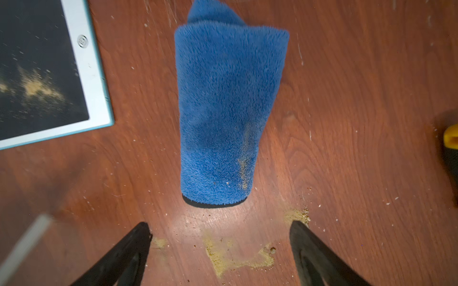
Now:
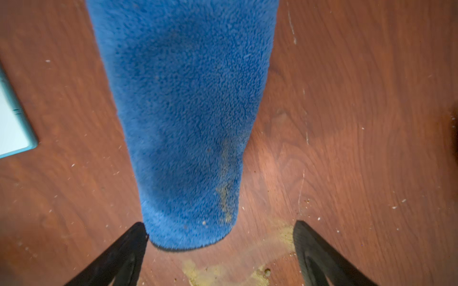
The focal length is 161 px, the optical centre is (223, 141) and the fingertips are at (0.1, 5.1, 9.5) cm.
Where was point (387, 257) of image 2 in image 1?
[384, 252]
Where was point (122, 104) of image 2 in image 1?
[185, 93]
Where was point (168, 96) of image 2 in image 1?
[216, 89]
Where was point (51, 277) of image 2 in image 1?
[100, 228]
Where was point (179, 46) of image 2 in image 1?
[226, 61]
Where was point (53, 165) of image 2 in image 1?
[121, 139]
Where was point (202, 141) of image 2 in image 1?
[233, 120]
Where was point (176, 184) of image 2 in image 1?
[212, 149]
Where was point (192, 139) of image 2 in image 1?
[227, 118]
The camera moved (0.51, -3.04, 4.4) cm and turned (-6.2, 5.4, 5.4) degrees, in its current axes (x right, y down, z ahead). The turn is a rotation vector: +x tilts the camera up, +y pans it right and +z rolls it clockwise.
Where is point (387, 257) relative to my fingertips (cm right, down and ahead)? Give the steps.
Match in image 1: (384, 252)
Lens distortion: small
Without the rotation = (384, 252) rotated by (6.2, -5.4, -5.4) degrees = (356, 208)
Disparity in y = 208 - 257 = -49 px
Pixels from centre = 208 - 141 = 67 px
Depth = (focal length * move down - pixels from centre * move ahead) / disparity = (161 * (-3.04) - 67 * 4.4) / (-49) = (-489.44 - 294.8) / (-49) = -784.24 / (-49) = 16.0 cm
Right of the camera ≈ 16.5 cm
Down from the camera ≈ 10.8 cm
From the fingertips = (right, down, depth) - fingertips = (16.5, 10.8, 16.0) - (0.1, 5.1, 9.5) = (16.4, 5.7, 6.5) cm
Between the fingers? no
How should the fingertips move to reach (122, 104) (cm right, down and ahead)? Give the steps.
Match in image 1: (185, 93)
Lens distortion: small
Without the rotation = (185, 93) rotated by (6.2, -5.4, -5.4) degrees = (161, 76)
Disparity in x = 161 - 122 = 39 px
Pixels from centre = 161 - 223 = -62 px
Depth = (focal length * move right - pixels from centre * move ahead) / disparity = (161 * 0.51 - (-62) * 4.4) / 39 = (82.11 - (-272.8)) / 39 = 354.91 / 39 = 9.1 cm
Right of the camera = (x - centre x) * depth / focal length = (122 - 223) * 9.1 / 161 = -5.7 cm
Down from the camera = (y - centre y) * depth / focal length = (104 - 141) * 9.1 / 161 = -2.1 cm
From the fingertips = (right, down, depth) - fingertips = (-5.7, -2.1, 9.1) - (0.1, 5.1, 9.5) = (-5.8, -7.2, -0.4) cm
Between the fingers? no
